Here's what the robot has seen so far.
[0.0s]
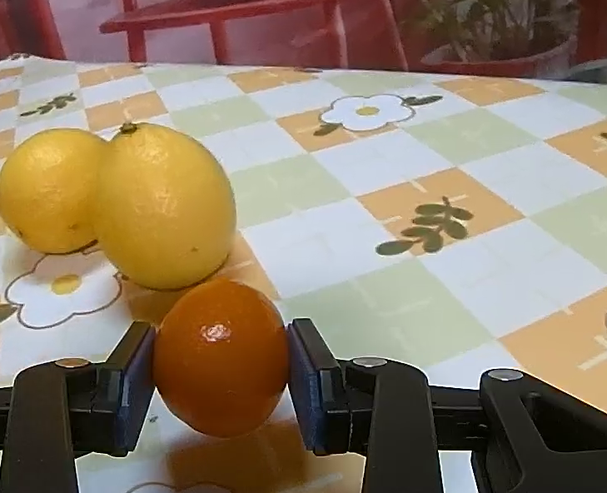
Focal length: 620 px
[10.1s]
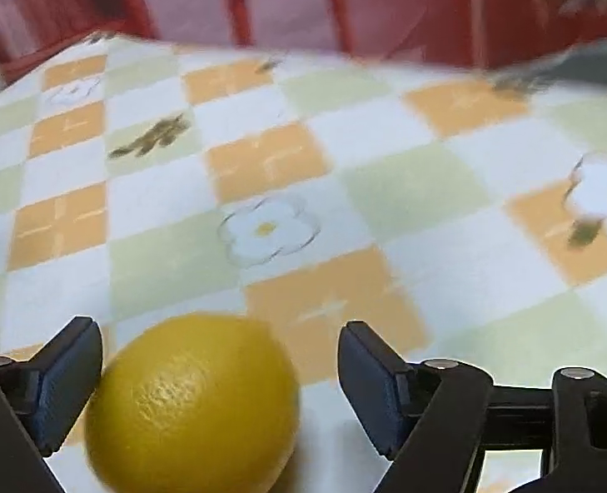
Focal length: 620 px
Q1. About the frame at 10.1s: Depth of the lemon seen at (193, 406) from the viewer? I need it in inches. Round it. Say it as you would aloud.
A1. five inches

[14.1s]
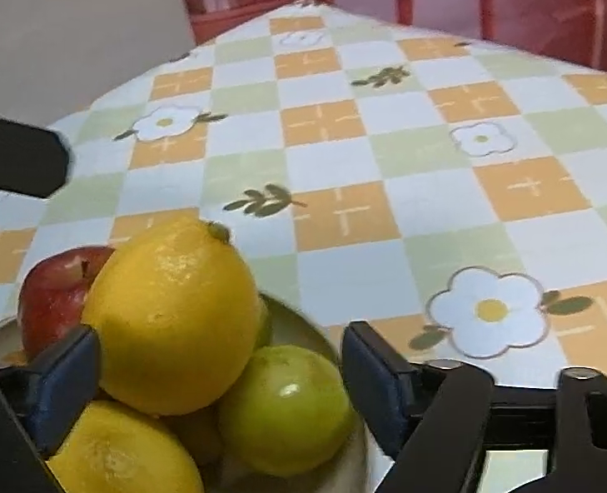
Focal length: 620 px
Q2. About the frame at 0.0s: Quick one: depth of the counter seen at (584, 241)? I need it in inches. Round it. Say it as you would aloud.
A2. nine inches

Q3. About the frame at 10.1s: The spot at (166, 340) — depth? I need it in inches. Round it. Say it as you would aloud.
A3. five inches

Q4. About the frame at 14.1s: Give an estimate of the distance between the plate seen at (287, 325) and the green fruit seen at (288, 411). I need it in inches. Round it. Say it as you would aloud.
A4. two inches

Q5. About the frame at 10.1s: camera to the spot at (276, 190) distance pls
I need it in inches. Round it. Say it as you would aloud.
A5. eleven inches

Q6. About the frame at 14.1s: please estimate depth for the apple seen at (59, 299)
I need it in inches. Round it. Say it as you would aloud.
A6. nine inches

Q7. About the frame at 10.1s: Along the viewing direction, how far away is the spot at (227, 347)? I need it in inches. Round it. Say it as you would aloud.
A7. five inches

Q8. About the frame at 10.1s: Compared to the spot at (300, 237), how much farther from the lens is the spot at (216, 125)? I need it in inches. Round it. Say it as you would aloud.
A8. three inches

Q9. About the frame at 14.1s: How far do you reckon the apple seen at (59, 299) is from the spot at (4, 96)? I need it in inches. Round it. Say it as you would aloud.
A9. forty-six inches

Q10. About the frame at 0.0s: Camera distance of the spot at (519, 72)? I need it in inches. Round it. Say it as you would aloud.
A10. forty-two inches

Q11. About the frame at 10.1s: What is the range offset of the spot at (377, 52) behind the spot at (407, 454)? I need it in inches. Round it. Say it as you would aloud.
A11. twenty-eight inches

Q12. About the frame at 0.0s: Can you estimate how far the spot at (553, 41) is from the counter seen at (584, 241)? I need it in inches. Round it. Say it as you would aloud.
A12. thirty-eight inches

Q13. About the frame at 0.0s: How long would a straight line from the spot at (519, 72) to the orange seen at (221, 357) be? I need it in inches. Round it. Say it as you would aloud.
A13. forty-two inches

